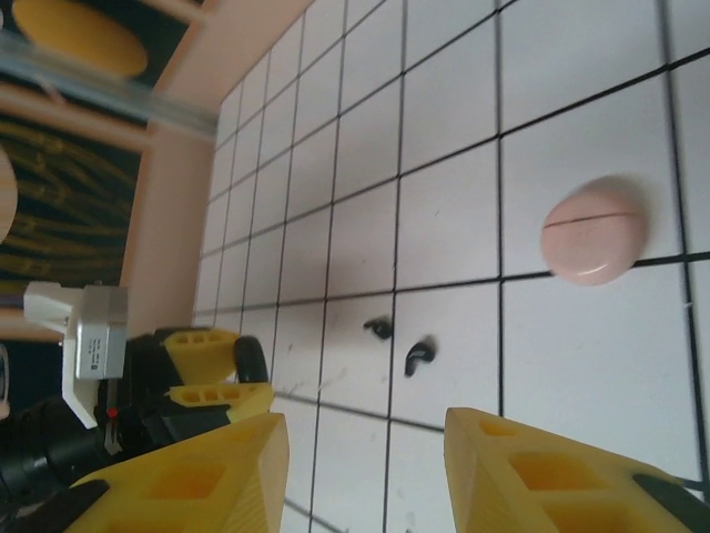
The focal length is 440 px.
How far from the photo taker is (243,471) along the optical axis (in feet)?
0.215

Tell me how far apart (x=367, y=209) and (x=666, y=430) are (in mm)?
277

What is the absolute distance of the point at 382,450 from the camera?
0.341 m

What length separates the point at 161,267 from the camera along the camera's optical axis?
798 millimetres

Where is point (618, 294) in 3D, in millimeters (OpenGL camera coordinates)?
(136, -12, -224)

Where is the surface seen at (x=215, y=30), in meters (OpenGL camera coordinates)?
(-0.204, 0.354, -0.639)

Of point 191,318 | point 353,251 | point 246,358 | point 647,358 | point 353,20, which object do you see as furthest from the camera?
point 191,318

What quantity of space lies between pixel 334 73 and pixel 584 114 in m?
0.318

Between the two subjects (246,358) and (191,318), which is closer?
(246,358)

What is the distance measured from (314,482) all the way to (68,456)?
8.50 inches

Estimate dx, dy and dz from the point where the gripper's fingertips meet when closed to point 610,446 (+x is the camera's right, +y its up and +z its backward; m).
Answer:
(0.125, -0.053, -0.123)

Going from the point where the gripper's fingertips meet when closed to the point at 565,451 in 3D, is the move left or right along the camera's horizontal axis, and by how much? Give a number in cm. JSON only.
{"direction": "right", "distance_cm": 3.1}

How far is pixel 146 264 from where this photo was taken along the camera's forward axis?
78.5cm

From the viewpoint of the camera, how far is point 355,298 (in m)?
0.400

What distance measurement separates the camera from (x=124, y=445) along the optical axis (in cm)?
25.7

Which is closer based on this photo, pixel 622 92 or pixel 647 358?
pixel 647 358

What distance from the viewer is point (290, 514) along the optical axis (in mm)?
423

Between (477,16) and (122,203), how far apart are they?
2.220ft

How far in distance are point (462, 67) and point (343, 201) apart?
0.165 meters

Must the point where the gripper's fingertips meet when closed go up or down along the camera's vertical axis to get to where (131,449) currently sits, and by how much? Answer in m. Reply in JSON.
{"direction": "down", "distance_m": 0.071}

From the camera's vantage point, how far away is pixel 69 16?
62.9 centimetres

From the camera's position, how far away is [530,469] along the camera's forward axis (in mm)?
70

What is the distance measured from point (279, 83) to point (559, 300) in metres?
0.518

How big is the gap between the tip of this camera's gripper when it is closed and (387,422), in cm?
26.3

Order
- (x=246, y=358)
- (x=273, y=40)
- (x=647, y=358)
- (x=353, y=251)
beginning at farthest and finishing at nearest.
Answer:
(x=273, y=40)
(x=353, y=251)
(x=246, y=358)
(x=647, y=358)

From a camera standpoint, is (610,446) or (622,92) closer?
(610,446)

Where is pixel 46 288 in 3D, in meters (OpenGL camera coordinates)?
(-0.179, -0.010, -0.251)
